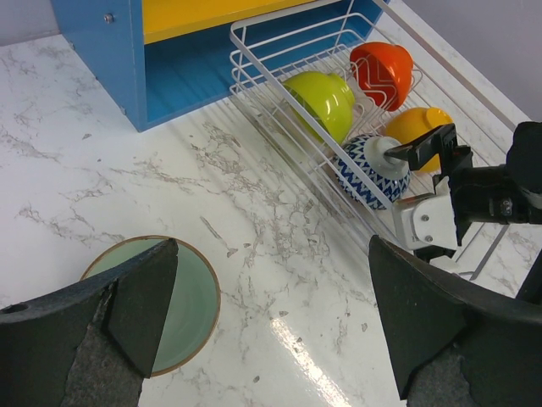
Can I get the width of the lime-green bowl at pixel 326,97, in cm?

Approx. 8.9 cm.

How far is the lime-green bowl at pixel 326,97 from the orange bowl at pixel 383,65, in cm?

Approx. 12.4 cm.

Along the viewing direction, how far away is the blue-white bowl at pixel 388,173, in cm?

Approx. 42.4 cm.

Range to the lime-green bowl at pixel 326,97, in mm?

Approx. 395 mm.

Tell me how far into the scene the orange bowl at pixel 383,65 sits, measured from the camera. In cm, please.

Approx. 45.5 cm.

